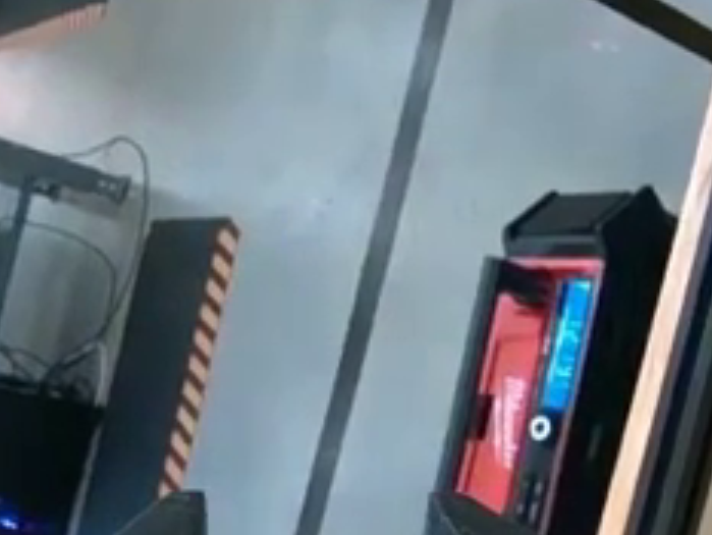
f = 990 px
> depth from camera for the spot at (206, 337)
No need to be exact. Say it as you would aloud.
eight feet
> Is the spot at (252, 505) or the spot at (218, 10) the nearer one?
the spot at (252, 505)
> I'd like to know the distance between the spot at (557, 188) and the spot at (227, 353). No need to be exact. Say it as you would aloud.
three feet
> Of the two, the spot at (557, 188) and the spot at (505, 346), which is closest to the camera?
the spot at (505, 346)
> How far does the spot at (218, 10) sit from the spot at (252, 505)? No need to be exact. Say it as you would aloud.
five feet
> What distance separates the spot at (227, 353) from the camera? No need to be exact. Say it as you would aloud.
eight feet
